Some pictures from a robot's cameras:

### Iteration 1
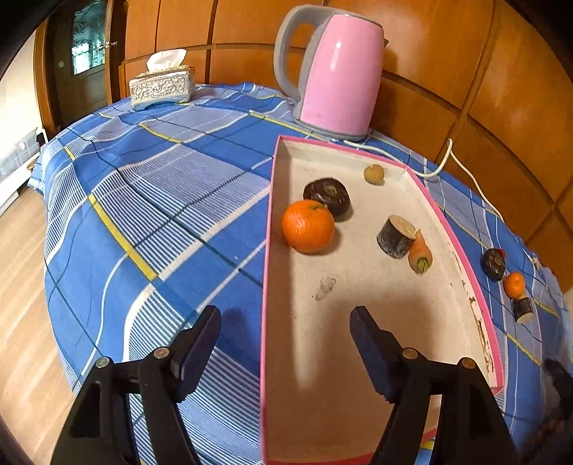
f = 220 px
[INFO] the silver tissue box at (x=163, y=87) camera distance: 37.9 centimeters
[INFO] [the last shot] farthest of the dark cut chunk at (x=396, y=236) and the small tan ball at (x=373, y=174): the small tan ball
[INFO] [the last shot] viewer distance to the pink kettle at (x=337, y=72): 25.2 centimeters

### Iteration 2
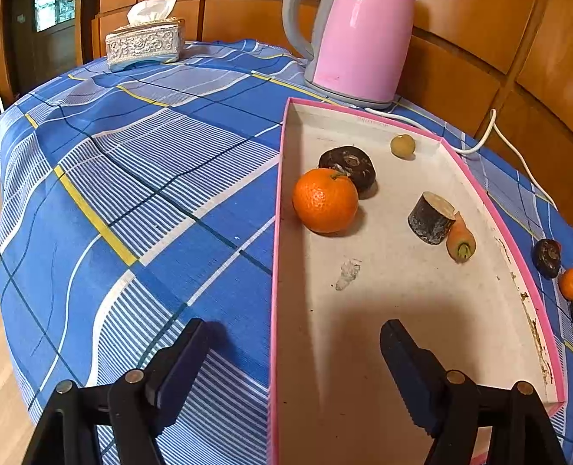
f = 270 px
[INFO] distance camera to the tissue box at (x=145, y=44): 39.8 centimeters
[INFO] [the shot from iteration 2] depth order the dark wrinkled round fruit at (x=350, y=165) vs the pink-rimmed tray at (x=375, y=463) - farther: the dark wrinkled round fruit
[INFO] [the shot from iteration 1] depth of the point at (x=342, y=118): 31.2 centimeters
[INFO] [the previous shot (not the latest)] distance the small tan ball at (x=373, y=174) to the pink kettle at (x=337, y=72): 18.3 centimeters
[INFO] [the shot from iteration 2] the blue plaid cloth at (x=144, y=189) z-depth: 17.4 centimeters
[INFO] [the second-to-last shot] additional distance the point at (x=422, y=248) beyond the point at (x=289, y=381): 5.8 centimeters
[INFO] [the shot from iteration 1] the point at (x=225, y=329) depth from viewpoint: 12.4 centimeters
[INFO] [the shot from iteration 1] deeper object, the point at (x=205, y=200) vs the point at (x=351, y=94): the point at (x=351, y=94)
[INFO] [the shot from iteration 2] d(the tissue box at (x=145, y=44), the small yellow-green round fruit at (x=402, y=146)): 53.9 centimeters
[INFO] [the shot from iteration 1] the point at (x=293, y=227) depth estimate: 15.0 centimeters
